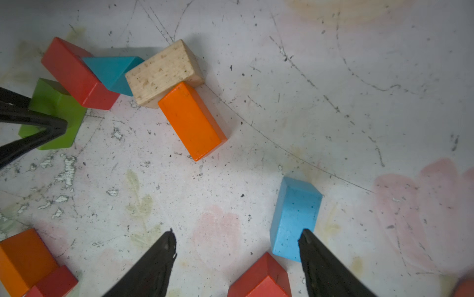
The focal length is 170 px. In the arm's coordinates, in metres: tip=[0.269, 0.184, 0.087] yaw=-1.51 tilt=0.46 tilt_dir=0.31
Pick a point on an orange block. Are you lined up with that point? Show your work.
Orange block: pixel (200, 133)
Where the gripper would land: (245, 197)
Gap right in the picture: about -0.036 m
Gap up in the picture: about 0.060 m
Picture right, in the arm's axes = (cos(yaw), sin(yaw)) = (cos(-1.51), sin(-1.51)) = (0.061, -0.998)
Picture up, in the arm's axes = (-sin(yaw), cos(yaw)) = (0.998, 0.061)
Move = gap right * picture right + gap up * picture up = -0.036 * (0.061, -0.998) + 0.060 * (0.998, 0.061) = (0.058, 0.040) m
New position = tip + move = (0.269, 0.184) + (0.058, 0.040) = (0.327, 0.224) m
Distance to move = sqrt(0.058^2 + 0.040^2) = 0.070 m
Lined up (within 0.02 m)? 0.070 >= 0.02, so no
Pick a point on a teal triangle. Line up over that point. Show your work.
Teal triangle: pixel (109, 68)
Where the gripper would land: (245, 197)
Gap right in the picture: about -0.120 m
Gap up in the picture: about 0.115 m
Picture right, in the arm's axes = (cos(yaw), sin(yaw)) = (cos(-1.51), sin(-1.51)) = (0.061, -0.998)
Picture up, in the arm's axes = (-sin(yaw), cos(yaw)) = (0.998, 0.061)
Move = gap right * picture right + gap up * picture up = -0.120 * (0.061, -0.998) + 0.115 * (0.998, 0.061) = (0.107, 0.127) m
New position = tip + move = (0.269, 0.184) + (0.107, 0.127) = (0.376, 0.311) m
Distance to move = sqrt(0.107^2 + 0.127^2) = 0.166 m
Lined up before moving (within 0.02 m)? 0.166 >= 0.02, so no
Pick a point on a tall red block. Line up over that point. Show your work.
Tall red block: pixel (61, 60)
Where the gripper would land: (245, 197)
Gap right in the picture: about -0.170 m
Gap up in the picture: about 0.124 m
Picture right, in the arm's axes = (cos(yaw), sin(yaw)) = (cos(-1.51), sin(-1.51)) = (0.061, -0.998)
Picture up, in the arm's axes = (-sin(yaw), cos(yaw)) = (0.998, 0.061)
Move = gap right * picture right + gap up * picture up = -0.170 * (0.061, -0.998) + 0.124 * (0.998, 0.061) = (0.113, 0.177) m
New position = tip + move = (0.269, 0.184) + (0.113, 0.177) = (0.382, 0.361) m
Distance to move = sqrt(0.113^2 + 0.177^2) = 0.210 m
Lined up before moving (within 0.02 m)? 0.210 >= 0.02, so no
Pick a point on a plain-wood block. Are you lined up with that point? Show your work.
Plain-wood block: pixel (171, 67)
Where the gripper would land: (245, 197)
Gap right in the picture: about -0.060 m
Gap up in the picture: about 0.112 m
Picture right, in the arm's axes = (cos(yaw), sin(yaw)) = (cos(-1.51), sin(-1.51)) = (0.061, -0.998)
Picture up, in the arm's axes = (-sin(yaw), cos(yaw)) = (0.998, 0.061)
Move = gap right * picture right + gap up * picture up = -0.060 * (0.061, -0.998) + 0.112 * (0.998, 0.061) = (0.108, 0.067) m
New position = tip + move = (0.269, 0.184) + (0.108, 0.067) = (0.377, 0.251) m
Distance to move = sqrt(0.108^2 + 0.067^2) = 0.127 m
Lined up (within 0.02 m)? 0.127 >= 0.02, so no
